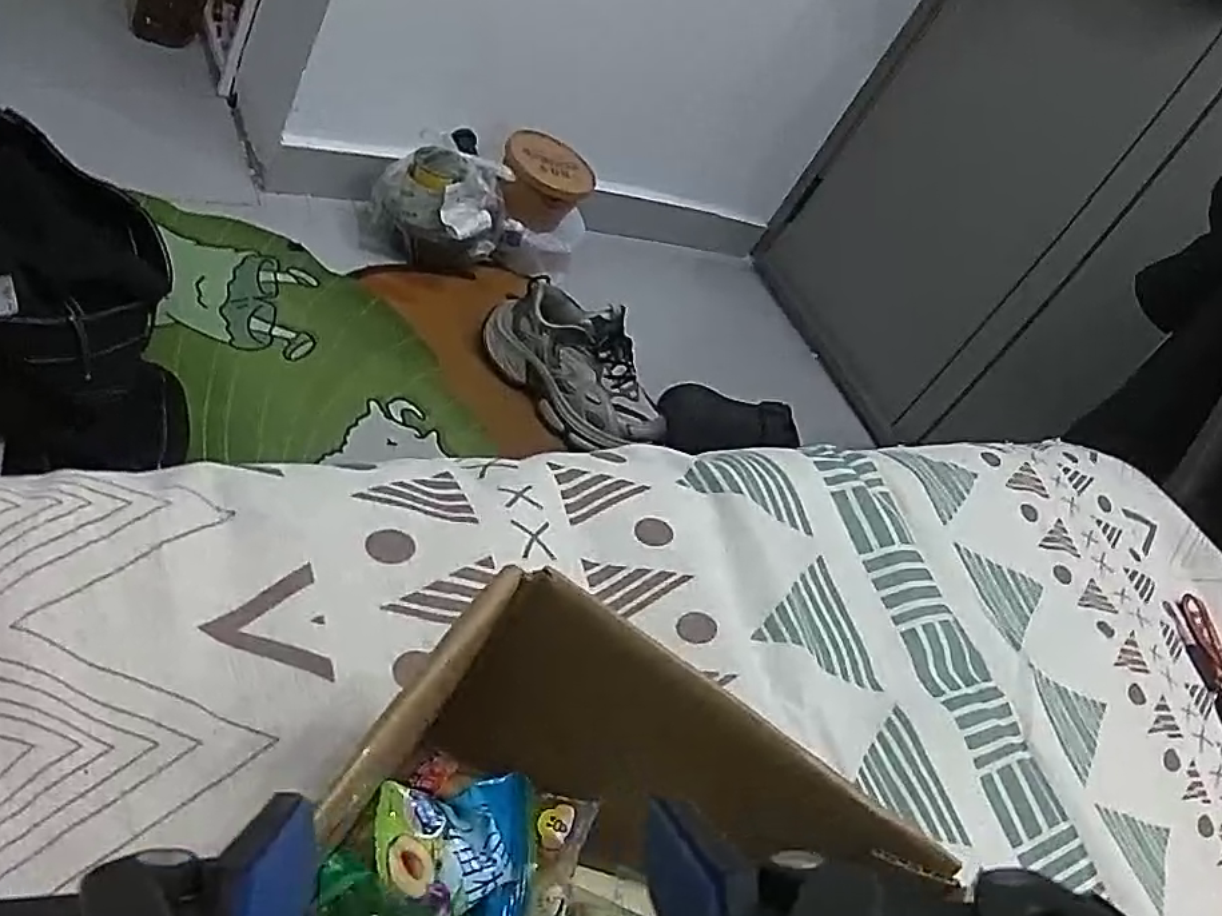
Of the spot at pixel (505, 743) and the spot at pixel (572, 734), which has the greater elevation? The spot at pixel (572, 734)
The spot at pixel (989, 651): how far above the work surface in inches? Approx. 0.0 in
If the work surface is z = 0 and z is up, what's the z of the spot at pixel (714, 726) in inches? Approx. 3.2 in
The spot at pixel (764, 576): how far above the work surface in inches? Approx. 0.0 in
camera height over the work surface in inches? Approx. 10.7 in
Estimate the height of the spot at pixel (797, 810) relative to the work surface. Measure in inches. Approx. 3.1 in
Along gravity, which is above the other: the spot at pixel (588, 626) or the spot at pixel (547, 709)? The spot at pixel (588, 626)
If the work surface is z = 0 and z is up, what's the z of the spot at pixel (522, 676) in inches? Approx. 2.1 in
